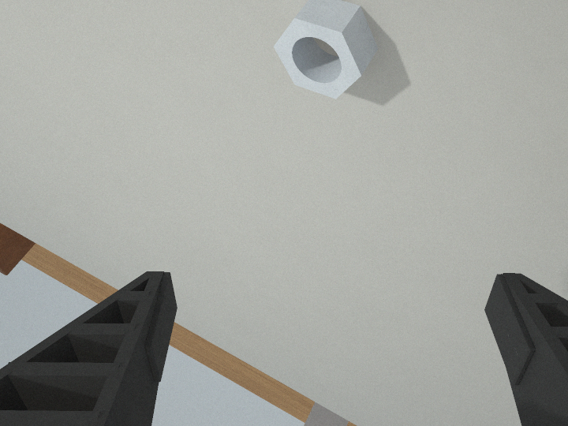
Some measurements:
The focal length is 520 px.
Depth reading at the nut at 338,32?
Options: 18.3 centimetres | 34.6 centimetres
18.3 centimetres
The point at 197,328: how much farther than the point at 537,200?
Options: 46.8 centimetres | 166.0 centimetres | 88.2 centimetres
46.8 centimetres
Determine the distance from the point at 537,200 to the nut at 338,32.
Options: 7.8 centimetres | 11.5 centimetres
11.5 centimetres
In three-dimensional space, how far apart are the point at 181,141 and the point at 197,328?
Options: 20.7 centimetres | 41.7 centimetres
41.7 centimetres
What is the depth value of the point at 511,135?
Options: 37.4 centimetres | 20.4 centimetres
20.4 centimetres
How far does the camera sit from the point at 181,141?
Options: 19.0 centimetres | 32.9 centimetres | 57.1 centimetres
32.9 centimetres
